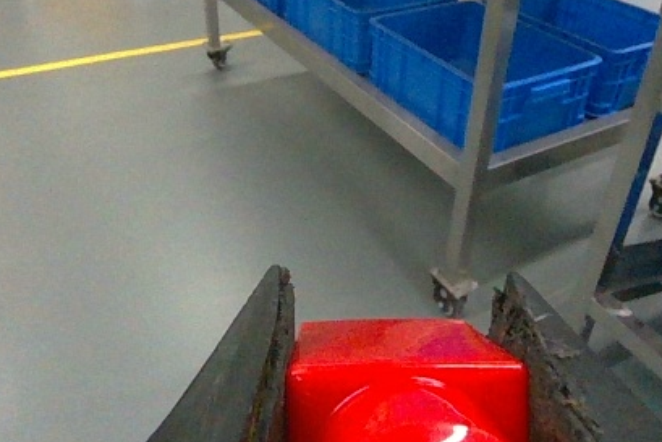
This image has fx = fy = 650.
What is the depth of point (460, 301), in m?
1.43
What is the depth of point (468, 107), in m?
1.29
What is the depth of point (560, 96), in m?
1.34
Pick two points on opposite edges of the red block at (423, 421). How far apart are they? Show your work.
Real size ≈ 3.1 cm
Opposite edges: (288, 421), (526, 421)
Size in pixels = 526 − 288 = 238 px
